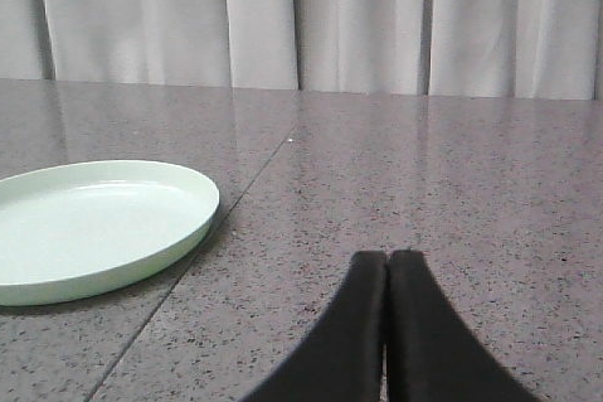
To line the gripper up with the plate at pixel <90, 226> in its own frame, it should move 8.0 inches left and 5.5 inches down.
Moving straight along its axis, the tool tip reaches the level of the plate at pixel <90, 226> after 11.3 inches.
